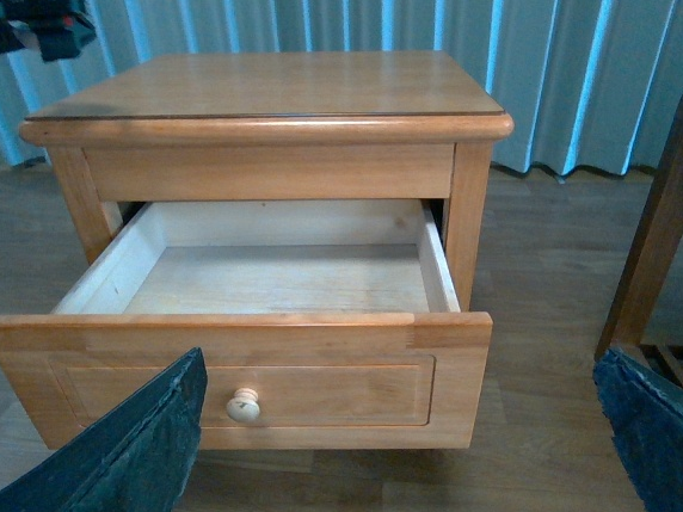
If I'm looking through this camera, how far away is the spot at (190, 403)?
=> 3.6 in
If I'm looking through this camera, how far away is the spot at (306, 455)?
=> 27.4 in
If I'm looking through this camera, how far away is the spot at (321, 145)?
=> 18.4 in
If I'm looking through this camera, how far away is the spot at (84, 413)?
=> 15.4 in
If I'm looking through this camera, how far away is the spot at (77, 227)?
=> 20.8 in
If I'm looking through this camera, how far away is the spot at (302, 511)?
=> 24.7 in
